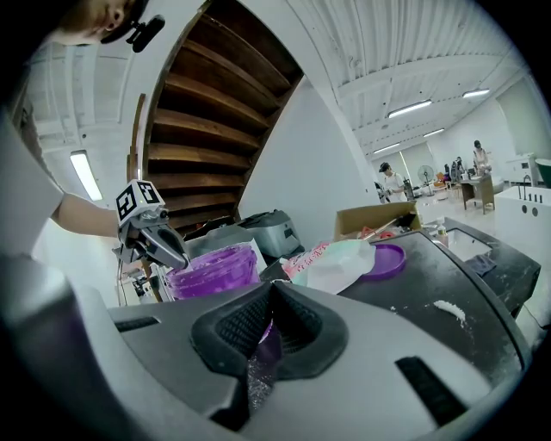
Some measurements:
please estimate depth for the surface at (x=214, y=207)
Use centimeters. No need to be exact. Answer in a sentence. From the lens, the surface at (x=214, y=207) is about 177 cm away.
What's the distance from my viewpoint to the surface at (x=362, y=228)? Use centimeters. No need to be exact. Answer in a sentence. The surface at (x=362, y=228) appears at a camera distance of 80 cm.
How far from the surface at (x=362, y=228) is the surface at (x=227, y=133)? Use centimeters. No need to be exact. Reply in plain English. Straight-line distance, the surface at (x=227, y=133) to the surface at (x=362, y=228): 144 cm.
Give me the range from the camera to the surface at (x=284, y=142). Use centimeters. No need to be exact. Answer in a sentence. Seen from the camera, the surface at (x=284, y=142) lies at a depth of 138 cm.
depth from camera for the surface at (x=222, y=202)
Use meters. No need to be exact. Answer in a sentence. The depth of the surface at (x=222, y=202) is 1.72 m.
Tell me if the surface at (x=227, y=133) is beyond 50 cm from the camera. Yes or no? yes
